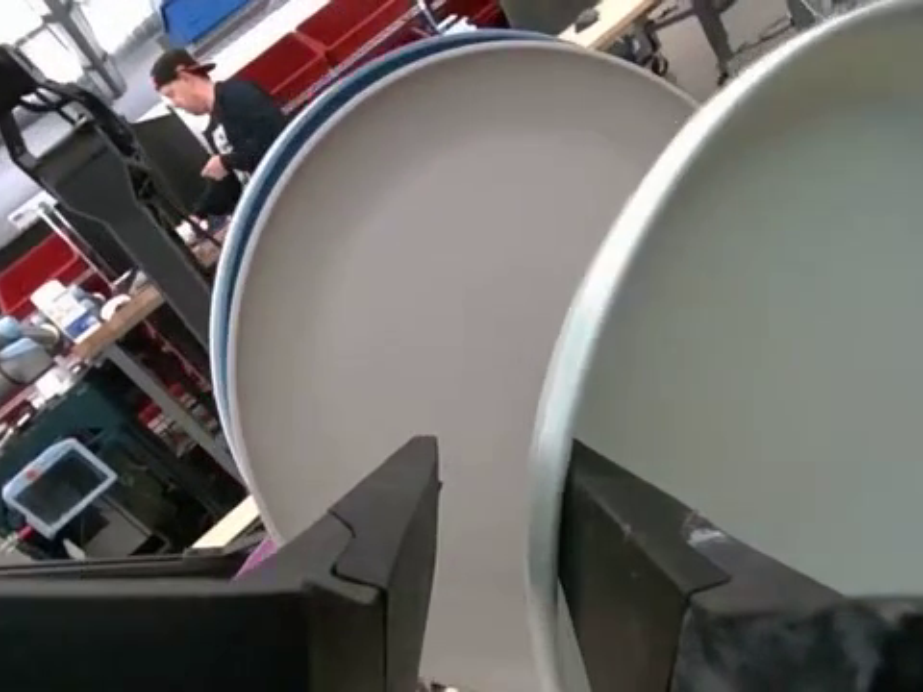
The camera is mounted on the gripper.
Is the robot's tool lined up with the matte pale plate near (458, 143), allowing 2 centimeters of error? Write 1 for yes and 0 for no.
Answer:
0
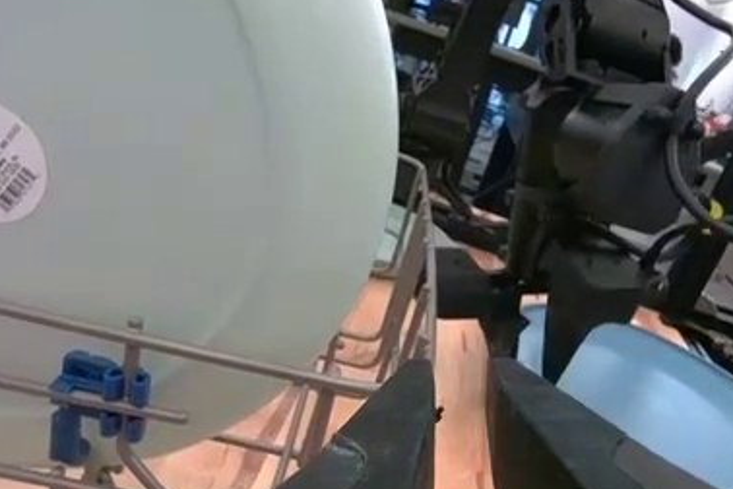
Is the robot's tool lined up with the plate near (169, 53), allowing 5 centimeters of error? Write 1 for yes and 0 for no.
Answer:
0
